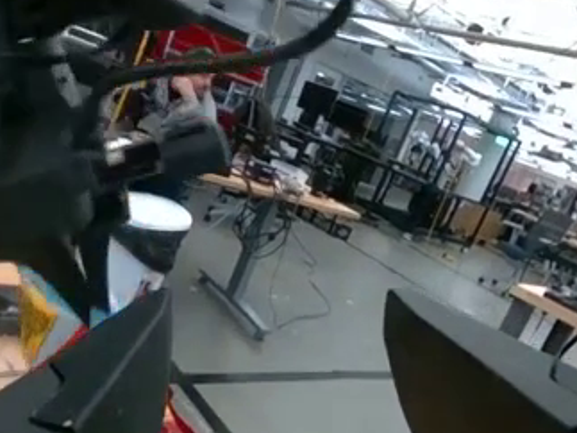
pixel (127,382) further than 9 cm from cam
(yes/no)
No

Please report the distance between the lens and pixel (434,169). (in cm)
About 551.1 cm.

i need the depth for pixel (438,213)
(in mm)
5547 mm from the camera.

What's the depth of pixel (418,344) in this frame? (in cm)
It's about 9.3 cm away.

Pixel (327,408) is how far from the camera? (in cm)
It's 254.7 cm away.

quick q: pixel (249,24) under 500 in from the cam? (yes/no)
Yes

